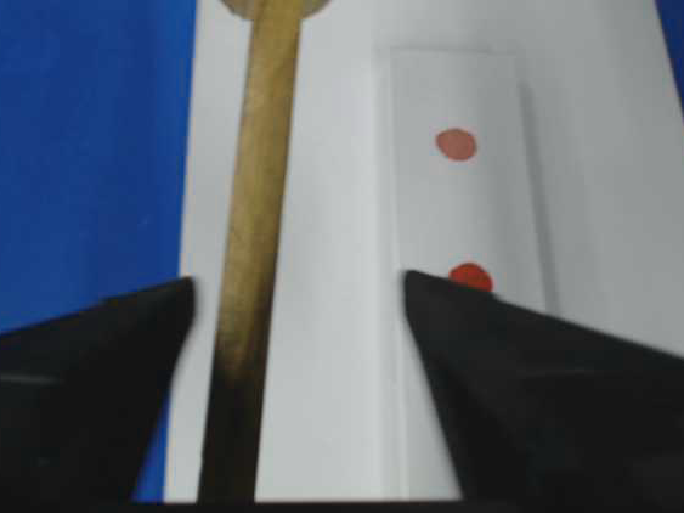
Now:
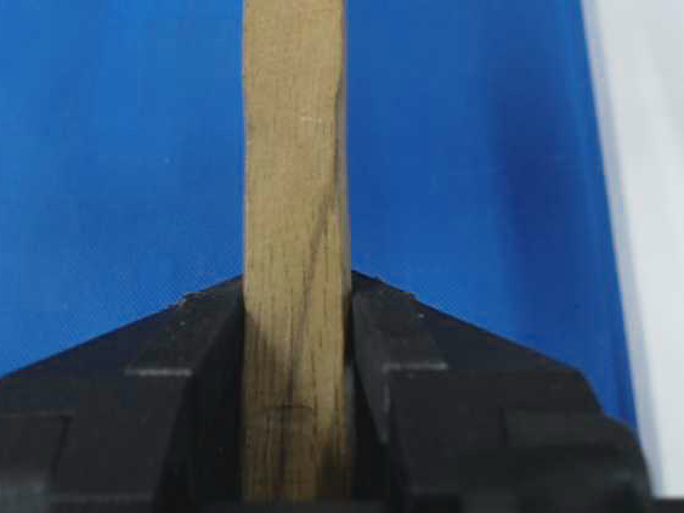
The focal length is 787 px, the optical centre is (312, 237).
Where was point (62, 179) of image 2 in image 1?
out of view
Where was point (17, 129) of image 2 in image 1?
out of view
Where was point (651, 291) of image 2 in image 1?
[194, 376]
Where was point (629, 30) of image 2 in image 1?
[217, 162]
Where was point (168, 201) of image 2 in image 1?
out of view
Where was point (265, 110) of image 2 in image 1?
moved
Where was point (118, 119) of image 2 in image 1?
out of view
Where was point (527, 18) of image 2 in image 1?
[141, 148]
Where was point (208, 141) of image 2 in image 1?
out of view
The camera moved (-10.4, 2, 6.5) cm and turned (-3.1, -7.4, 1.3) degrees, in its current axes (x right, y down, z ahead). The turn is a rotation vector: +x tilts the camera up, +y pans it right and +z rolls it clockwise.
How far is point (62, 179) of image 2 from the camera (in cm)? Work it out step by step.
In image 1: out of view, so can't triangulate
Depth ≈ 26.3 cm
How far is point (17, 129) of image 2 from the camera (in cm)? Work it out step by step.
In image 1: out of view, so can't triangulate
Depth ≈ 27.4 cm
